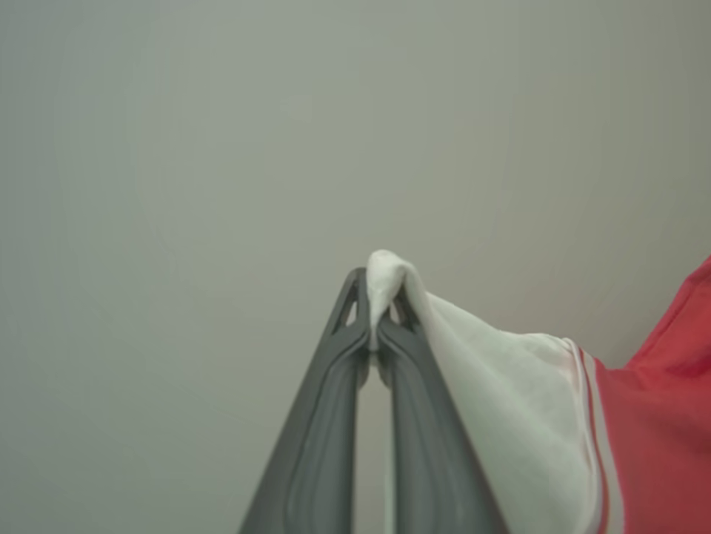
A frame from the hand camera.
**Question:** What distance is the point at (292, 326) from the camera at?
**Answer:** About 0.422 meters.

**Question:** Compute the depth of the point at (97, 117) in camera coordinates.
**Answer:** About 0.365 meters.

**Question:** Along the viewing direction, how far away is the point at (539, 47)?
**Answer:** About 0.394 meters.

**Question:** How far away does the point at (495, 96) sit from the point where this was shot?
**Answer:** About 0.398 meters.

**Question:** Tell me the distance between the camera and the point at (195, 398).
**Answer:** About 0.407 meters.

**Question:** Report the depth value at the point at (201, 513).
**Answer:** About 0.421 meters.

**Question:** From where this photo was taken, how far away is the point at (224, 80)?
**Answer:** About 0.374 meters.

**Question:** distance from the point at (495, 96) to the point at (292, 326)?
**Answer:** About 0.350 meters.

